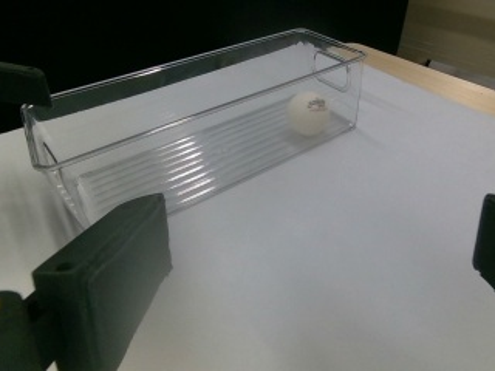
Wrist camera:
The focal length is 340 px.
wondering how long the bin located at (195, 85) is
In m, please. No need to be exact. about 0.25 meters
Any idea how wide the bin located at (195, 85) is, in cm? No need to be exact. about 12 centimeters
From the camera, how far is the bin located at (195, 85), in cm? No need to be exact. about 31 centimeters
